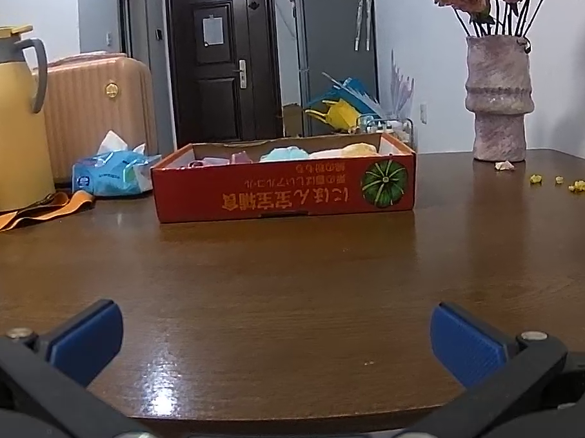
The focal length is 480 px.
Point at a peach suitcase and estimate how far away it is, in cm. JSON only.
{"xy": [96, 92], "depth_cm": 82.9}
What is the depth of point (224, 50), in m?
4.92
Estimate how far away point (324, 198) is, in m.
0.57
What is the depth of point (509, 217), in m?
0.52
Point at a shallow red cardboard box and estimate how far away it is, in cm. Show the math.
Position in the image: (379, 182)
Edges: (152, 183), (415, 170)
Size in pixels = √((415 - 152)² + (183 - 170)²) = 263 px
Physical size ≈ 32.0 cm
Depth = focal length · physical size / size in pixels = 480 · 32.0 / 263 = 58.4 cm
